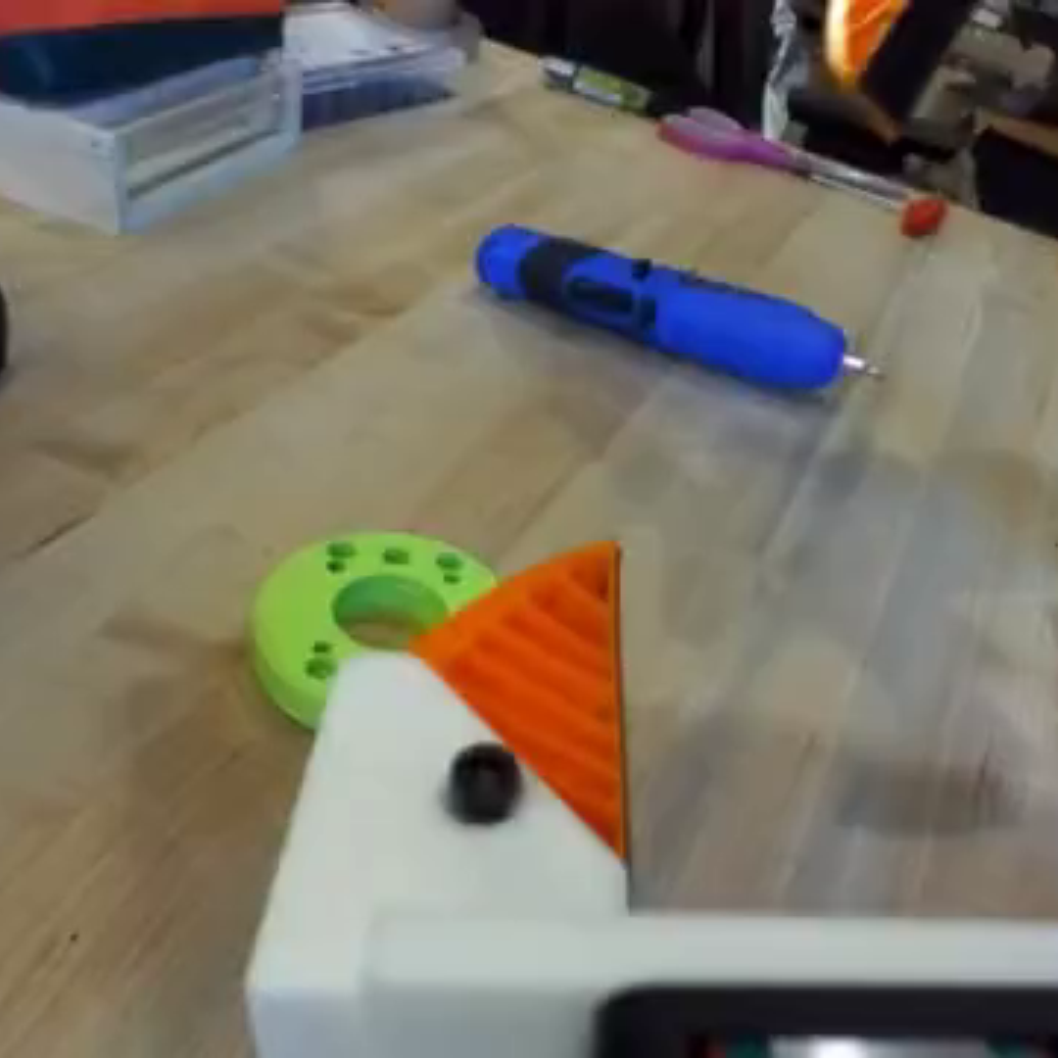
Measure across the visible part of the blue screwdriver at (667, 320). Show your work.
Real size ≈ 4.5 cm
Edges: (657, 351), (684, 270)
Size in pixels = √((684 − 657)² + (351 − 270)²) = 85 px
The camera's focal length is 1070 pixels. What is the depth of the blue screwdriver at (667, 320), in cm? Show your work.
Depth = focal length × real size ÷ size in pixels = 1070 × 4.5 ÷ 85 = 56.6 cm
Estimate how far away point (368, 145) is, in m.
0.73
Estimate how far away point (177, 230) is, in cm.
58.0
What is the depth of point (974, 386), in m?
0.65
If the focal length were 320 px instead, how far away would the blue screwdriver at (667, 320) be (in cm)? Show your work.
Depth = focal length × real size ÷ size in pixels = 320 × 4.5 ÷ 85 = 16.9 cm
